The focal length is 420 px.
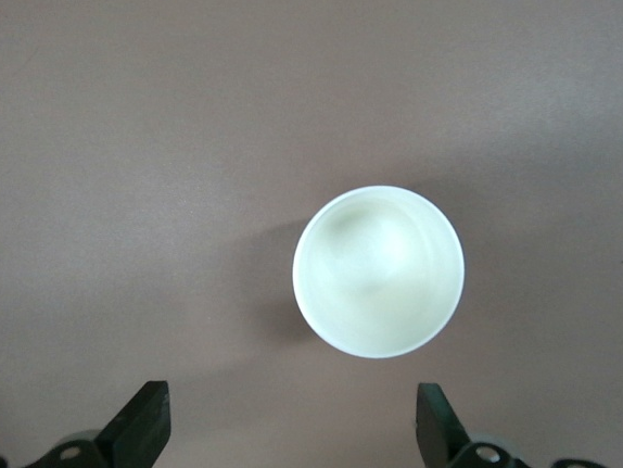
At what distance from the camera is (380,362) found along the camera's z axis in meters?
0.275

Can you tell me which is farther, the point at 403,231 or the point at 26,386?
the point at 26,386

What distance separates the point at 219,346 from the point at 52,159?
160 millimetres

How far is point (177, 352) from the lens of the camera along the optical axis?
27.6cm

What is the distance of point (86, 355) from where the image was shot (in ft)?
0.910

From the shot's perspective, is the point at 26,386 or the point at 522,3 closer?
the point at 522,3

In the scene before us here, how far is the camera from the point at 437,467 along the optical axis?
0.119 meters

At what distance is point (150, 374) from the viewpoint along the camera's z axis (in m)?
0.278

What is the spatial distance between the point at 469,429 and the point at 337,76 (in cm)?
24.7

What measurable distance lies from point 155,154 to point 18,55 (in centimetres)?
10.2

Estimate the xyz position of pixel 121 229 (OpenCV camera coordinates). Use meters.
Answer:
(-0.122, -0.003, 0.271)

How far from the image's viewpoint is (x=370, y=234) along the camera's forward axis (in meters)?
0.267

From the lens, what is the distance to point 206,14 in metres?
0.260

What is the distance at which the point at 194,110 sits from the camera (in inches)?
10.42

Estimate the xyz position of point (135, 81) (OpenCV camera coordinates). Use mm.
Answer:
(-109, -94, 264)

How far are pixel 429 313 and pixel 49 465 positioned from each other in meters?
0.160

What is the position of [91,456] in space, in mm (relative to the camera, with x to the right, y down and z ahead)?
(-56, 57, 106)

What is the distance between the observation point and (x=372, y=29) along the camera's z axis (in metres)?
0.259

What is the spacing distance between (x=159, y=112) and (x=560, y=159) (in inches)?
10.00

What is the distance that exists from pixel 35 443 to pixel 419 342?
0.271 m
